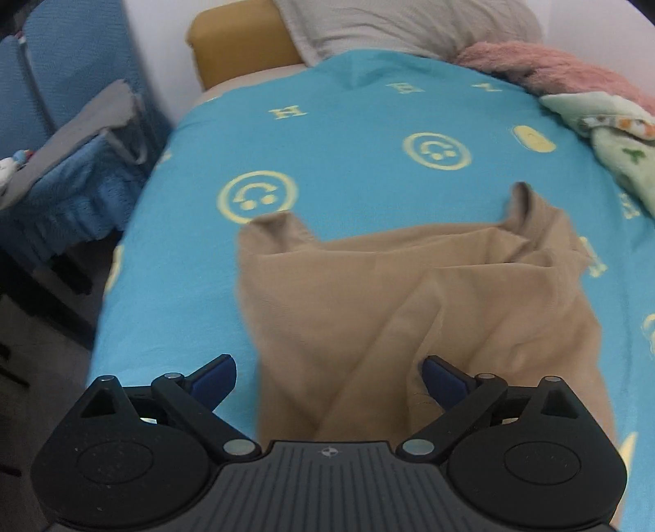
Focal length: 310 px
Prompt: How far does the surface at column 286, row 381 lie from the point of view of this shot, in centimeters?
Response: Approx. 15.8 cm.

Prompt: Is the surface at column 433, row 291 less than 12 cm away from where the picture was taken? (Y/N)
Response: N.

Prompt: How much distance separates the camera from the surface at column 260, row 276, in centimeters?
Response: Approx. 17.2 cm.

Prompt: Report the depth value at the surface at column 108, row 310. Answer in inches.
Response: Approx. 9.5 in.

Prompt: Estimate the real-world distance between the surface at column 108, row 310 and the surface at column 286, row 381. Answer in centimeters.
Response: Approx. 21.3 cm.

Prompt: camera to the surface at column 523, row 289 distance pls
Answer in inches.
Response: Approx. 6.1 in.

